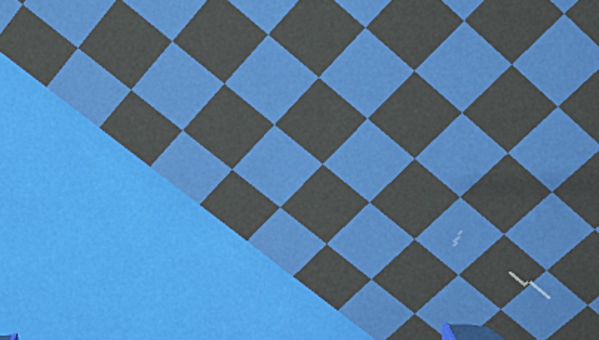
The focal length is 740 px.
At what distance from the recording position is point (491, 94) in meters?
0.184

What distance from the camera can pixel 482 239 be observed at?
7.91 inches

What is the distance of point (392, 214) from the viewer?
197 mm

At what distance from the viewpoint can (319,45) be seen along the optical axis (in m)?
0.177

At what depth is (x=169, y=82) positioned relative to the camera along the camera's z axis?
0.179 metres

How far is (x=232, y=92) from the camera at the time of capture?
181mm
